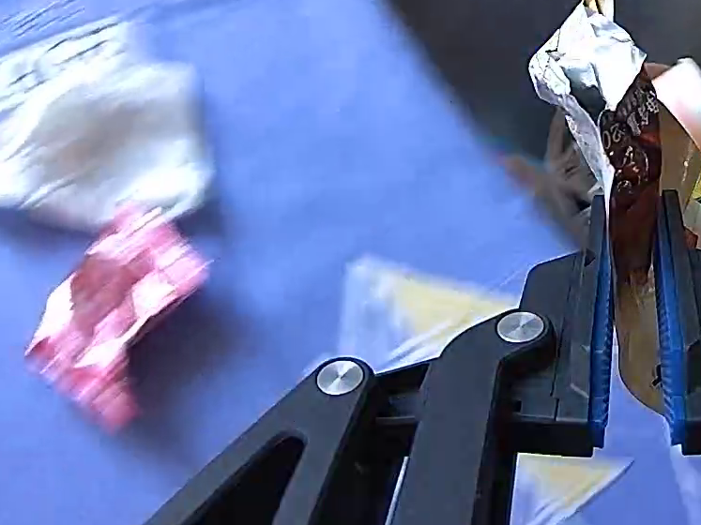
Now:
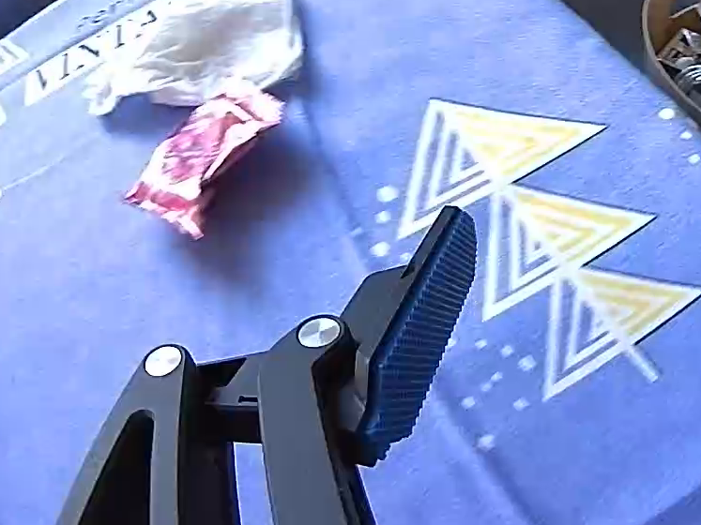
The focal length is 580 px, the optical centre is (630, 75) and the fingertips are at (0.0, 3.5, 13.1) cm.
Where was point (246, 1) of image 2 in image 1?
[144, 94]
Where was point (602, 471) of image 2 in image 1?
out of view
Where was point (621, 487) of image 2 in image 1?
out of view
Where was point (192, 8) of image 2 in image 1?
[82, 95]
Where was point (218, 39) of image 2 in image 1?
[111, 140]
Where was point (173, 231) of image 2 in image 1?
[88, 406]
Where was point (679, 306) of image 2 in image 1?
[610, 477]
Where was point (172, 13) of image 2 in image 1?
[58, 96]
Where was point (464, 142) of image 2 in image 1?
[398, 312]
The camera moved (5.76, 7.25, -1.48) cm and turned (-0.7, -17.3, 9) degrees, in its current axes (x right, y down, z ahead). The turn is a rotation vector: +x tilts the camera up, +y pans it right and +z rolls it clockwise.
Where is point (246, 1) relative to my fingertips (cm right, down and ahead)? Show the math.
Match in image 1: (144, 94)
Lens distortion: too large to triangulate
Depth by eye ≈ 25.2 cm
Right of the camera ≈ -20.1 cm
Down from the camera ≈ -3.9 cm
Offset = (right, down, depth) - fingertips = (-20.1, -3.9, 25.2) - (0.0, 3.5, 13.1) = (-20.1, -7.4, 12.1) cm
Between the fingers? no
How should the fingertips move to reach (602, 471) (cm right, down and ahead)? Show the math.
Match in image 1: out of view, so can't triangulate
Depth by eye ≈ 16.1 cm
Right of the camera ≈ -0.9 cm
Down from the camera ≈ 13.3 cm
Offset = (right, down, depth) - fingertips = (-0.9, 13.3, 16.1) - (0.0, 3.5, 13.1) = (-0.9, 9.8, 3.0) cm
Between the fingers? no
